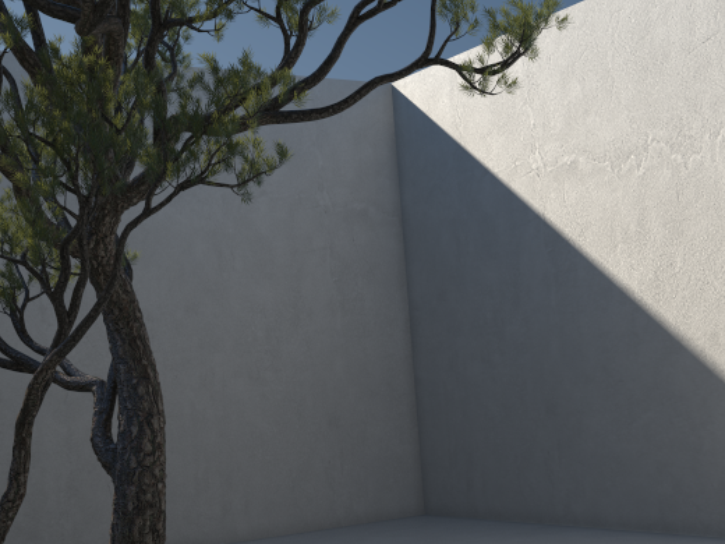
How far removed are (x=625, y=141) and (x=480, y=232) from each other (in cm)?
122

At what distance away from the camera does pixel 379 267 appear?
25.5ft

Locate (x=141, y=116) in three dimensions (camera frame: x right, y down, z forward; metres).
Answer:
(-0.71, -0.50, 3.98)

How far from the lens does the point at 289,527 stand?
23.6 feet

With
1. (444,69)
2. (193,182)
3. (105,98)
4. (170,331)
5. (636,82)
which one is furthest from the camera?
(444,69)

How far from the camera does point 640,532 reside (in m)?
6.19

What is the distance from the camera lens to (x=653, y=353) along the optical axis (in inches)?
242

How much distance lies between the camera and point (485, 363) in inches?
284

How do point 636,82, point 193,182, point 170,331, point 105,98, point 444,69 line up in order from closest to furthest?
1. point 193,182
2. point 105,98
3. point 636,82
4. point 170,331
5. point 444,69

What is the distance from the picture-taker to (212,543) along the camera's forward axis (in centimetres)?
690

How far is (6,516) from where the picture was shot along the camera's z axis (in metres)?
3.31

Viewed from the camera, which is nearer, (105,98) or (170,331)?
(105,98)

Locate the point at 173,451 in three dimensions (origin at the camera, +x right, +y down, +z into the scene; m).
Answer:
(-1.06, 1.00, 6.83)

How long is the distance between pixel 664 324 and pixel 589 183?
2.91 feet

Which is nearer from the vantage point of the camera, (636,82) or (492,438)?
(636,82)

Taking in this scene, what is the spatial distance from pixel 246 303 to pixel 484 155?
5.35 feet

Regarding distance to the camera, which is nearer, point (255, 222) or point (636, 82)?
point (636, 82)

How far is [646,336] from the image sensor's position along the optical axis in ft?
20.3

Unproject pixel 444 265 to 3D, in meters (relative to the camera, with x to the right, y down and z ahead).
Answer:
(0.50, -0.04, 7.54)

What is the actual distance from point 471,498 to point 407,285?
142 centimetres

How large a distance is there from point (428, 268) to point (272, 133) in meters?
1.27

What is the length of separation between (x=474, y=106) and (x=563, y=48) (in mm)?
784

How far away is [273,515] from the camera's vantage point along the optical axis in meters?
7.13
